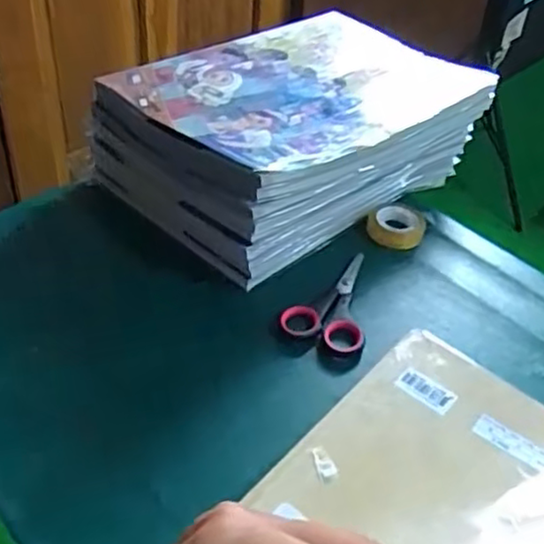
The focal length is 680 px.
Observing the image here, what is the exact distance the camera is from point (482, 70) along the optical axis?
1.991ft

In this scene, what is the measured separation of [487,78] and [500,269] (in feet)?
0.62

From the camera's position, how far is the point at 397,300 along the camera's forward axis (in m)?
0.52

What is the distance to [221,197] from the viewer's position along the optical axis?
48.8cm

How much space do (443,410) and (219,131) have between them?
0.26m

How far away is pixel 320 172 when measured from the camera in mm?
492

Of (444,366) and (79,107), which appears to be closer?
(444,366)

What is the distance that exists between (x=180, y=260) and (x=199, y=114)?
120mm

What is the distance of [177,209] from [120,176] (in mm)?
81

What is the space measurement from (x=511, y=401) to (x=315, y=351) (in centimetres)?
13.2

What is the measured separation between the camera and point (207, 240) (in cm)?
52.9

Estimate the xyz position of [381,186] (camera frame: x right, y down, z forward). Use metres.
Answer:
(0.093, -0.073, 0.572)

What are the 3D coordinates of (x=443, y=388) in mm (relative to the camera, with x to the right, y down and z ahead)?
(112, 74, 445)

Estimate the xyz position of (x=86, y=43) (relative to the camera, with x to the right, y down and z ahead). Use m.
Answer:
(-0.404, -0.500, 1.454)

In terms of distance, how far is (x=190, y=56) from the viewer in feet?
1.98

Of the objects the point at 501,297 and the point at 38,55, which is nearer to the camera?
the point at 501,297

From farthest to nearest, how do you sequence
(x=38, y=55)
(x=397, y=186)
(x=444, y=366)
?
(x=38, y=55) > (x=397, y=186) > (x=444, y=366)

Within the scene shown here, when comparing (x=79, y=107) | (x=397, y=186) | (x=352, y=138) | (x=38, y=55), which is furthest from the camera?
(x=79, y=107)

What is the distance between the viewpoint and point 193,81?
57.6 centimetres

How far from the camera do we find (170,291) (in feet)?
1.76

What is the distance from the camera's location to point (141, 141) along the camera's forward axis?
54.1 cm

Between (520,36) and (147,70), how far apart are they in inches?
83.29

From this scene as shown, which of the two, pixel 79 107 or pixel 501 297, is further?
pixel 79 107
